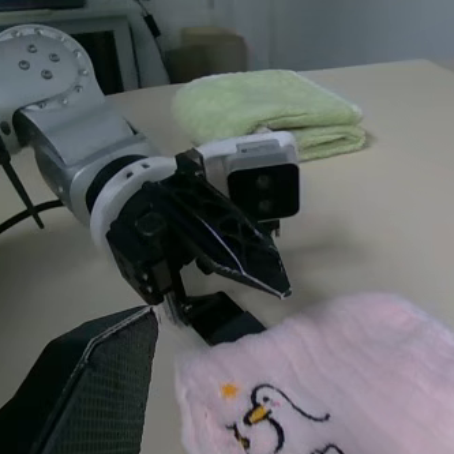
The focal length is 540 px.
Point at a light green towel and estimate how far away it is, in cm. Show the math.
Location: (227, 105)
Opposite edges: (174, 97), (357, 125)
Apparent size = sqrt((357 - 174)^2 + (125 - 97)^2) = 185 px
True size: about 17.5 cm
Depth = focal length * true size / apparent size = 540 * 17.5 / 185 = 51.1 cm
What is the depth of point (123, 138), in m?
0.293
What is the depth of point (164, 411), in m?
0.264
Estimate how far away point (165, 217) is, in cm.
24.3
